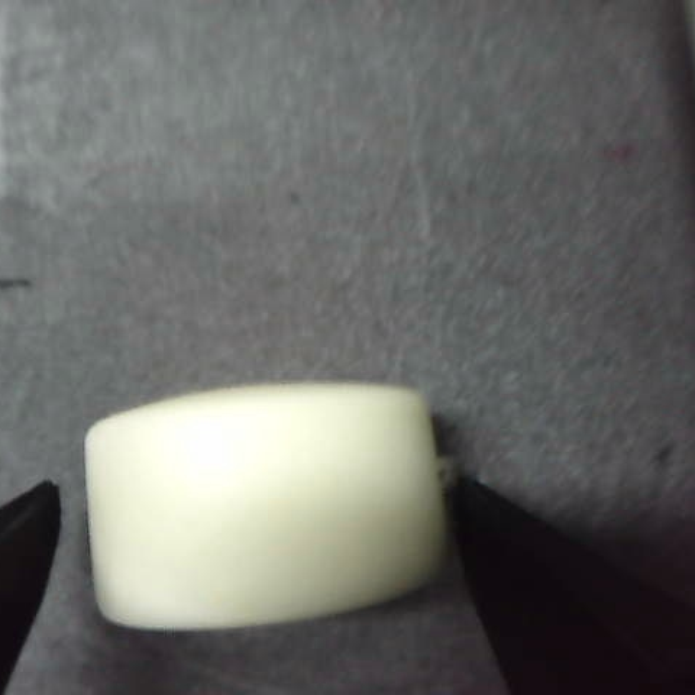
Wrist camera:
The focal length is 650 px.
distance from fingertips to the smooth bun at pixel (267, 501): 30 mm
